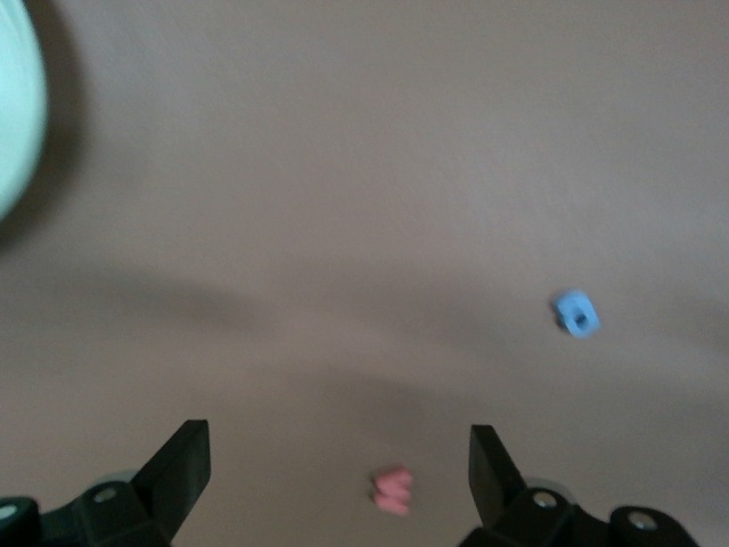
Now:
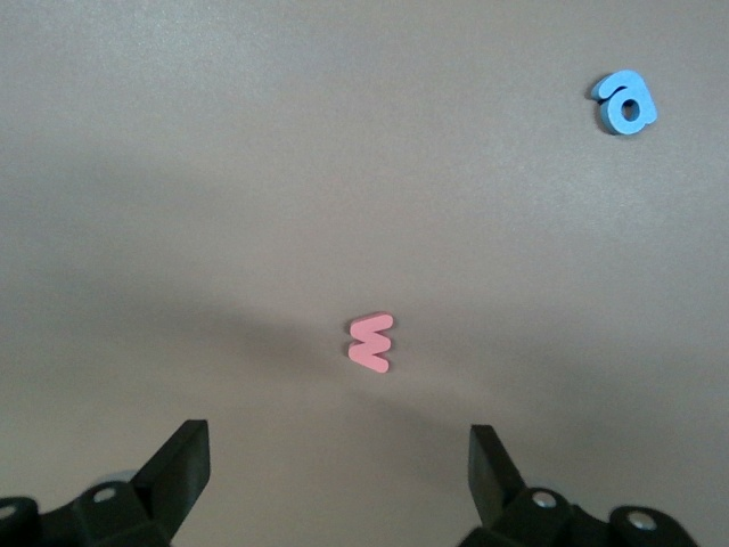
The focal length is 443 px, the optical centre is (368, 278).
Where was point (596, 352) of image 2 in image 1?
[555, 478]
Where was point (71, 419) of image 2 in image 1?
out of view
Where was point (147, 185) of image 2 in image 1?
[213, 390]
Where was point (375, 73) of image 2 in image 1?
[397, 300]
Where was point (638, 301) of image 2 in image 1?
[584, 441]
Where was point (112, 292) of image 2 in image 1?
hidden
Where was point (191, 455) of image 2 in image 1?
on the gripper
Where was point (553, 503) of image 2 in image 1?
on the gripper
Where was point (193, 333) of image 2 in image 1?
[248, 496]
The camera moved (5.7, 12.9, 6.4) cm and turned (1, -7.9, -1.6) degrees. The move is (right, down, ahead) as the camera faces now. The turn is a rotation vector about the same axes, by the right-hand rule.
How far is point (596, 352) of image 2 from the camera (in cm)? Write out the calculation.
Same point in image 1: (555, 478)
Lens distortion: small
With the camera's turn undone = (555, 478) rotated by (-1, 7.9, 1.6) degrees = (628, 509)
Disparity in y = 509 − 352 = 157 px
Pixels from centre = 509 − 278 = 231 px
Depth = (focal length × move down − pixels from centre × move ahead) ÷ disparity = (443 × 12.9 − 231 × 6.4) ÷ 157 = (5714.7 − 1478.4) ÷ 157 = 4236.3 ÷ 157 = 27.0 cm
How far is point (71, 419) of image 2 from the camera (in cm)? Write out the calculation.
Same point in image 1: out of view, so can't triangulate
Estimated depth ≈ 27.1 cm
